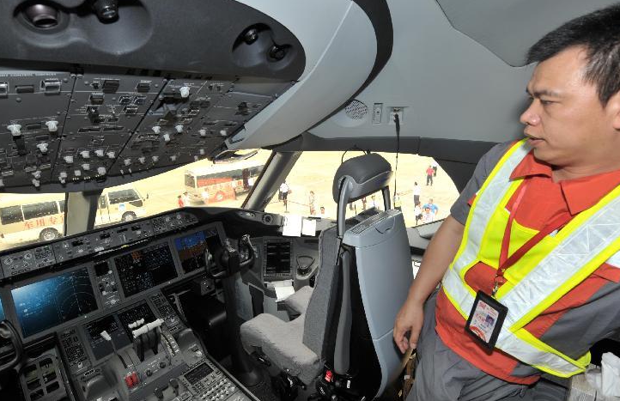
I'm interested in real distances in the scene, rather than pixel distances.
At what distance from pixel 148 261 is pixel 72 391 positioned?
3.39ft

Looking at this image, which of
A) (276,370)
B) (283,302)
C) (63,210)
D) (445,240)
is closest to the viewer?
(445,240)

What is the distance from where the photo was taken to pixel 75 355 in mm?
2319

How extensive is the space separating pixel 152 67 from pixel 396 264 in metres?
1.37

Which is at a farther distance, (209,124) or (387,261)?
(209,124)

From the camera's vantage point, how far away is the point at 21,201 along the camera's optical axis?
2571mm

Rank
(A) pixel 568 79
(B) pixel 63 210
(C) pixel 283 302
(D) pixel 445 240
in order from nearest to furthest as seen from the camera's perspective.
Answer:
(A) pixel 568 79
(D) pixel 445 240
(C) pixel 283 302
(B) pixel 63 210

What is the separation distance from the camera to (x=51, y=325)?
2.35 meters

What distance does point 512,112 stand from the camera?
74.2 inches

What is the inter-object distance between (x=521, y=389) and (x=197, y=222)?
2.75 meters

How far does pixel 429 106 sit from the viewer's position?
2.11 metres

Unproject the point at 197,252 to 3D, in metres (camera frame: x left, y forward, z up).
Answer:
(1.13, 3.14, -0.51)

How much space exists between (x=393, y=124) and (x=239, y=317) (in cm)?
258

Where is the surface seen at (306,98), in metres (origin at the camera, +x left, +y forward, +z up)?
(0.03, 1.98, 0.64)

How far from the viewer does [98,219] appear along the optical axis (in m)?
3.29

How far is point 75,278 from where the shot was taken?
2.47 metres

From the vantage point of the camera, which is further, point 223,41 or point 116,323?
point 116,323

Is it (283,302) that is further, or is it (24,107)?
(283,302)

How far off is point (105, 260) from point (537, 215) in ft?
9.66

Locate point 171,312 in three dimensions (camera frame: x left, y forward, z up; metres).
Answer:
(1.21, 2.75, -0.97)

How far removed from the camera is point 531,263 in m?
1.02

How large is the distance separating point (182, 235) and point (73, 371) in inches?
50.3

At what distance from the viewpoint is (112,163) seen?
7.75ft
